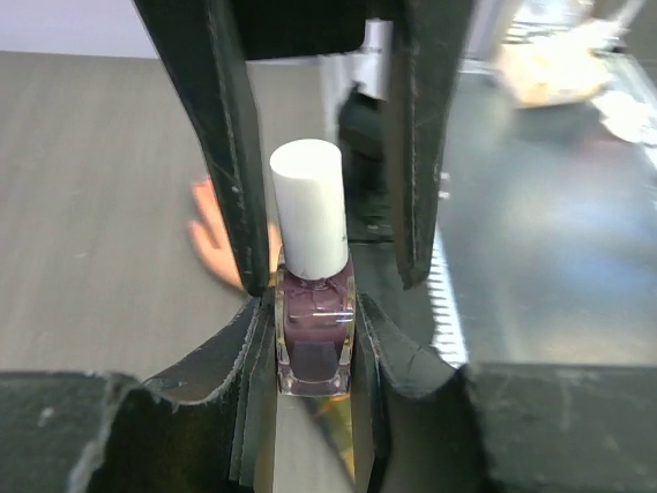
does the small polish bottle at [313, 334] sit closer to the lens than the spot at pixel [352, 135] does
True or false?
True.
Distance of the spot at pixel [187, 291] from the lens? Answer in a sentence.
Along the camera's viewing axis, the spot at pixel [187, 291] is 48.8 centimetres out.
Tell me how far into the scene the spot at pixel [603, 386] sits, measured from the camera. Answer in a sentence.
The distance from the camera to the spot at pixel [603, 386] is 3.3 centimetres.
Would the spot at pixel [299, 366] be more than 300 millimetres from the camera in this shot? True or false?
False.
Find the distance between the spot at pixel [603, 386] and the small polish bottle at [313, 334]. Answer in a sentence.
Taking depth into account, the spot at pixel [603, 386] and the small polish bottle at [313, 334] are 8.0 centimetres apart.
